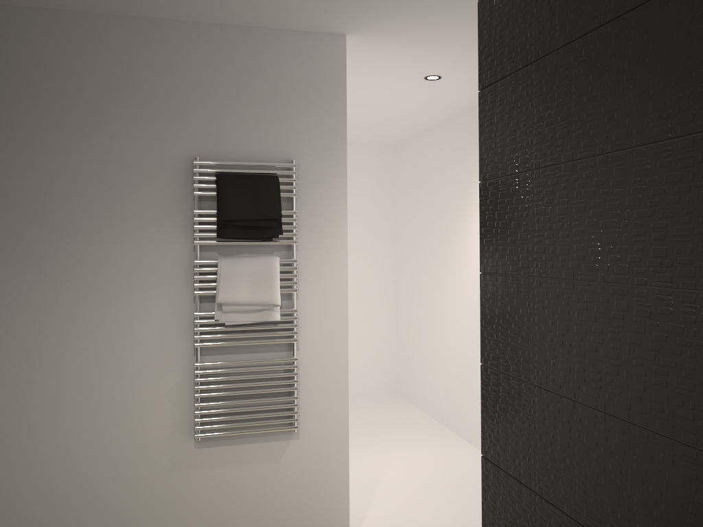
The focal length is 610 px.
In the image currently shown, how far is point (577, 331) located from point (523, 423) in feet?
1.20

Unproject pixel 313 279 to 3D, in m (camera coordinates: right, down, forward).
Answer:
(-0.18, 0.17, 2.93)

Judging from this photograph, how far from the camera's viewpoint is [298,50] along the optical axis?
2.92 m

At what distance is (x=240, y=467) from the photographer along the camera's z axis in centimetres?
283

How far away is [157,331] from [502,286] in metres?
1.66

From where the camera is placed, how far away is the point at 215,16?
273cm

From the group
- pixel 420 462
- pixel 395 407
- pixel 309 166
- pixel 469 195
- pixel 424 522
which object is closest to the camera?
pixel 309 166

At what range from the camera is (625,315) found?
1255mm

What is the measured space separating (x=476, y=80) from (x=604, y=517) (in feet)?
9.82

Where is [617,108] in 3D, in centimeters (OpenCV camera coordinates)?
(56, -28, 128)

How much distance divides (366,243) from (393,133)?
117 centimetres

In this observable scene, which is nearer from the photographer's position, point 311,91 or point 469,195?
point 311,91

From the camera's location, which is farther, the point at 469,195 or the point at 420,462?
the point at 469,195

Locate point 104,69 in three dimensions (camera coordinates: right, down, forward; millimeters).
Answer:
(-1093, -768, 2686)

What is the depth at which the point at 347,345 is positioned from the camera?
297 cm

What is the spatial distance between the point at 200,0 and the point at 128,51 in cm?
42

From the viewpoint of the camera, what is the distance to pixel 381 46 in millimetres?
3159

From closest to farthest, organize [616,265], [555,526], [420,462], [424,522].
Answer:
[616,265] → [555,526] → [424,522] → [420,462]

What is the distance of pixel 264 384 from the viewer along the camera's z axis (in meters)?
2.82

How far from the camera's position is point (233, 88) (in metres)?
2.84

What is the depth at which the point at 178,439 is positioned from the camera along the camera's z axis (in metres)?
2.76

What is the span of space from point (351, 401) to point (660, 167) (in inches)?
198

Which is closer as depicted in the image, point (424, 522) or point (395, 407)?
point (424, 522)
